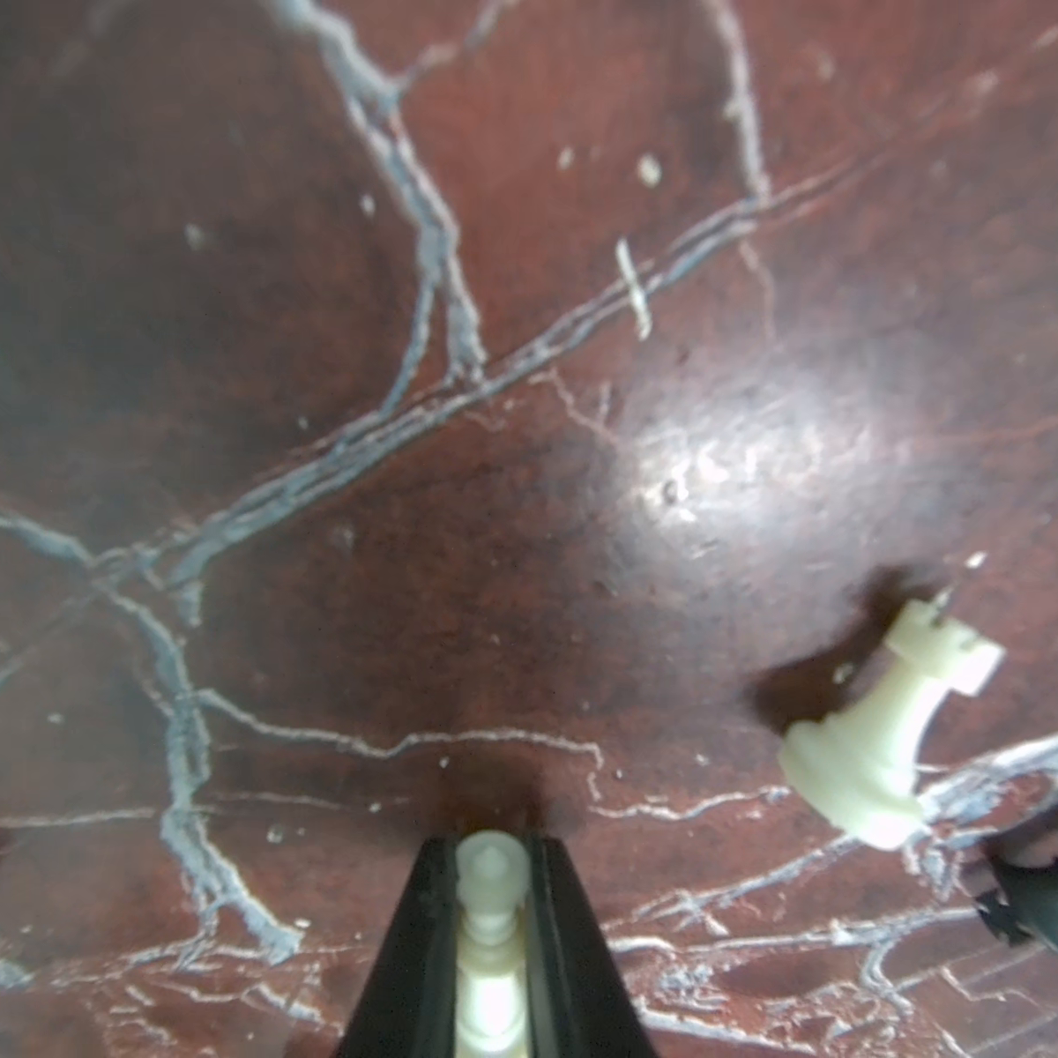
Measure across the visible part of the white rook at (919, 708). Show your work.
Real span ≈ 2.9 cm
Opposite edges: (820, 815), (985, 637)
Span in the image = sqrt((985 - 820)^2 + (815 - 637)^2) = 243 px
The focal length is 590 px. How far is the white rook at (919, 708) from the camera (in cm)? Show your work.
Distance from the camera = focal length * real span / span in the image = 590 * 2.9 / 243 = 7.0 cm
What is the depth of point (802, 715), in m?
0.089
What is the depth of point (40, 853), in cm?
9.6
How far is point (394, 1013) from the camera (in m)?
0.061
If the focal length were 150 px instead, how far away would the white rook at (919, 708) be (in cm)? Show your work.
Distance from the camera = focal length * real span / span in the image = 150 * 2.9 / 243 = 1.8 cm
